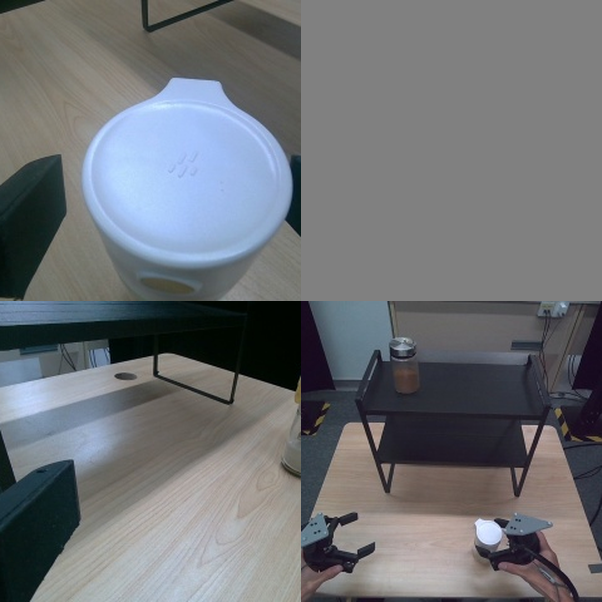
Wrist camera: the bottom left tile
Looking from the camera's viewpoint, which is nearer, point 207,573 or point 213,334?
point 207,573

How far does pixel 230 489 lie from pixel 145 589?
0.190 metres

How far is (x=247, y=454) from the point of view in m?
0.470

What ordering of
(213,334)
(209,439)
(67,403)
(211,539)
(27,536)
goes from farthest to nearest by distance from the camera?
1. (213,334)
2. (67,403)
3. (209,439)
4. (211,539)
5. (27,536)

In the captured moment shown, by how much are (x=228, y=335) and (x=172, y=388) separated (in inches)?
21.62

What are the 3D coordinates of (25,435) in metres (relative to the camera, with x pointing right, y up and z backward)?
(-0.207, 0.026, -0.480)

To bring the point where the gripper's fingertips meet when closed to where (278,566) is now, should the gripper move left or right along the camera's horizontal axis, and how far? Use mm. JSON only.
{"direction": "right", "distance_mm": 117}

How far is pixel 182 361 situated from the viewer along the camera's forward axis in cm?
97.2

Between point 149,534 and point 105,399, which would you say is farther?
point 105,399

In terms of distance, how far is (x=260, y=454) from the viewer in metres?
0.472

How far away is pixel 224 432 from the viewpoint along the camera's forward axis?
0.535 meters

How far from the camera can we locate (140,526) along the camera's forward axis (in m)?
0.322

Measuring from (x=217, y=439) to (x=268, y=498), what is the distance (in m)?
0.166

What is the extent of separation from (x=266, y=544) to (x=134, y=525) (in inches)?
6.13

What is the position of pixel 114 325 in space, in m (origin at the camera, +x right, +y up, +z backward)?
(-0.040, 0.144, -0.316)

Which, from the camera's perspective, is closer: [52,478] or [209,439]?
[52,478]

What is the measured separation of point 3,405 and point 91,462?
0.875ft

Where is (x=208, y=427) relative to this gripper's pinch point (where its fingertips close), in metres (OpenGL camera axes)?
(0.099, 0.058, -0.440)

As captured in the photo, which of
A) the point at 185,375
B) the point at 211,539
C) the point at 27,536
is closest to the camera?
the point at 27,536

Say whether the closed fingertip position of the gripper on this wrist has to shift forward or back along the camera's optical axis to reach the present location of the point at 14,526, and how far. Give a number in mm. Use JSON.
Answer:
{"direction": "back", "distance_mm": 48}

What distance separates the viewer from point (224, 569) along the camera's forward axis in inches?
10.82

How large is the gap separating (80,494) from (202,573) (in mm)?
182

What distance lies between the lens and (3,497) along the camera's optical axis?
7.1 centimetres

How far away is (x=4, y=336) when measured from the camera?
24.0 centimetres

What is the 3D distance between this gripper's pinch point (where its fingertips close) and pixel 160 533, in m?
0.220

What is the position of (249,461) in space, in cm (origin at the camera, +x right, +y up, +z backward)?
(17.1, -1.6, -45.2)

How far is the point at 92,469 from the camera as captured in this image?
1.343 ft
